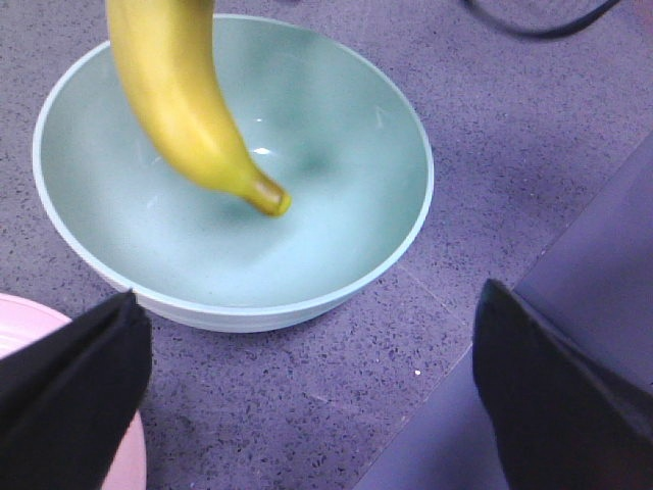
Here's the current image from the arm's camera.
- Camera-to-point at column 470, row 86 range? Round it. Write numbers in words.
- eighteen inches
- Tell me the distance from the viewpoint to the point at column 221, row 418. Round it. Write numbers in words.
- eleven inches
- Of the point at column 46, row 362 and the point at column 444, row 427, which lies nearer to the camera?
- the point at column 46, row 362
- For the log: distance between the point at column 185, row 198 and the point at column 311, row 355? Round it. Write numbers in words.
- five inches
- I need the actual distance from the point at column 444, row 427 to the point at column 46, row 362, not the on-screen one. Round it. Write numbers in words.
- ten inches
- what's the real distance the point at column 470, row 86 to the point at column 335, row 88
Round it. Write numbers in words.
- eight inches
